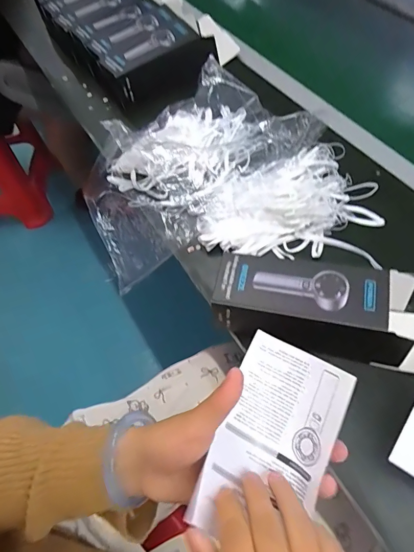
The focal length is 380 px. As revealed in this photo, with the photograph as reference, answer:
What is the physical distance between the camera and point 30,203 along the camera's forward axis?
5.209 ft

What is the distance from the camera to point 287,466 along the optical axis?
27.2cm

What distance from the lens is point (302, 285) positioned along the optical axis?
0.371 meters

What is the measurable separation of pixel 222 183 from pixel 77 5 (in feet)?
1.779

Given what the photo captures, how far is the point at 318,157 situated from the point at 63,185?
1283 mm

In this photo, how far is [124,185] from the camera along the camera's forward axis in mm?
546

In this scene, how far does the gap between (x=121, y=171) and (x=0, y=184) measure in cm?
121.5

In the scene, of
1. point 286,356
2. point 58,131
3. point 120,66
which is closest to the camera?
point 286,356

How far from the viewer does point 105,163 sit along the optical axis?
1.757ft

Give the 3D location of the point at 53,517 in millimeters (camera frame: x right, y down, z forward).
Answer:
(-125, 198, 315)

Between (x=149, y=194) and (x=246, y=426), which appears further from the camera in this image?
(x=149, y=194)

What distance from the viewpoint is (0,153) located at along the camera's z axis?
1.399m

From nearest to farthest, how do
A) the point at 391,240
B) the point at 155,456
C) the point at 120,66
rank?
the point at 155,456, the point at 391,240, the point at 120,66

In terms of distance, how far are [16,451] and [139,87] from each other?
0.560 m

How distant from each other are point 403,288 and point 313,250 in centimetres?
11.1

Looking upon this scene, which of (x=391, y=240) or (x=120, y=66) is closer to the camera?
(x=391, y=240)

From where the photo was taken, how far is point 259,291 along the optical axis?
1.222 feet

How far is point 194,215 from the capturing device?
0.498 meters

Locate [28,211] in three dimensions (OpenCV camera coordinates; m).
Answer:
(-0.746, -0.271, 1.611)

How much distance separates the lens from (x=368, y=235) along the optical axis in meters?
0.499

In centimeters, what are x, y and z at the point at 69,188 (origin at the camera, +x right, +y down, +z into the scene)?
(-55.5, -35.3, 155.1)

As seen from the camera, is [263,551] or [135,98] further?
[135,98]

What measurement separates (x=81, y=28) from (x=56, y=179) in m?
0.914
